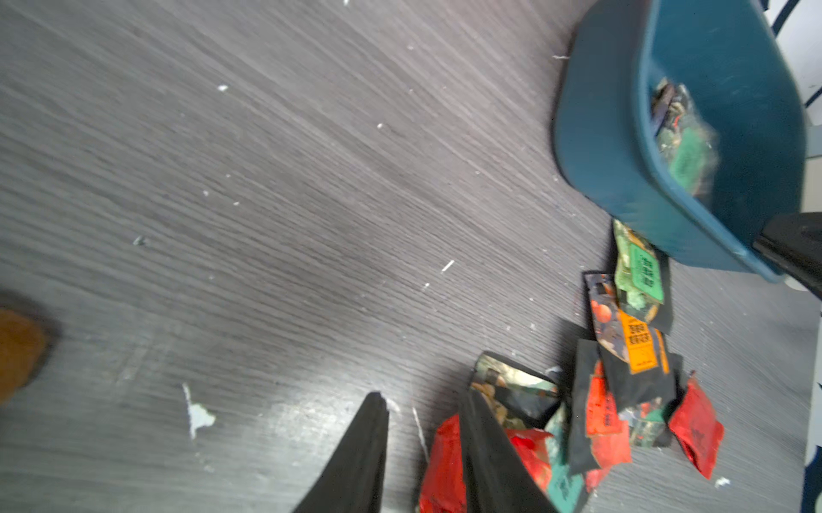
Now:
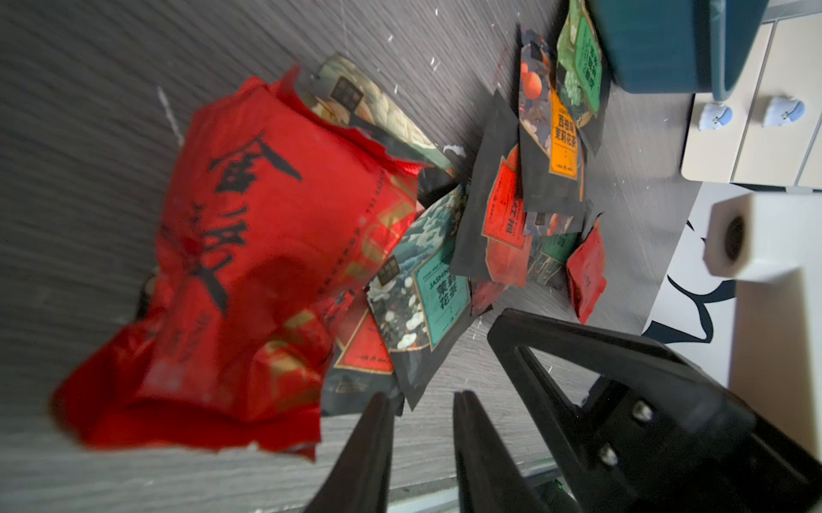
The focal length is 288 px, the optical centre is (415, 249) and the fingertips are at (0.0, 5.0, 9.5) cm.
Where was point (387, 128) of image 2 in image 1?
[513, 383]
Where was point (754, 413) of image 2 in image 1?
out of view
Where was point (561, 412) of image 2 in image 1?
out of view
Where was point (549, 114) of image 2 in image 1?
[621, 330]
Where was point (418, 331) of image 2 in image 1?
out of view
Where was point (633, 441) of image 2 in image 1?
out of view
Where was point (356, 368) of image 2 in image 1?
out of view
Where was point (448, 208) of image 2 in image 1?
[558, 423]
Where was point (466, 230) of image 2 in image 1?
[574, 435]
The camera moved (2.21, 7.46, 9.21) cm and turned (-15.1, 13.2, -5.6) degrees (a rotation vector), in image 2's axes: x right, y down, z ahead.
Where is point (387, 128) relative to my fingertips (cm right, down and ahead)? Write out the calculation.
Same point in image 1: (513, 383)
Lens distortion: small, but non-square pixels can throw off triangulation
Depth by eye ~ 11.3 cm
Right of the camera ~ -1.1 cm
Down from the camera ~ -4.5 cm
Offset = (right, down, depth) - fingertips = (-1.1, -4.5, 11.3) - (0.0, 5.0, 9.5) = (-1.1, -9.5, 1.8) cm
If I closed now, would that point be between the fingertips? no
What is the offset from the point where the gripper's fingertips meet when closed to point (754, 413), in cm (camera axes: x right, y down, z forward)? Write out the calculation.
Same point in image 1: out of view, so can't triangulate
Depth by eye ~ 9.7 cm
Right of the camera ~ 11.5 cm
Down from the camera ~ 5.2 cm
Offset = (right, down, depth) - fingertips = (11.5, 5.2, 9.7) - (0.0, 5.0, 9.5) = (11.5, 0.2, 0.2) cm
If I closed now, would that point be between the fingertips? no
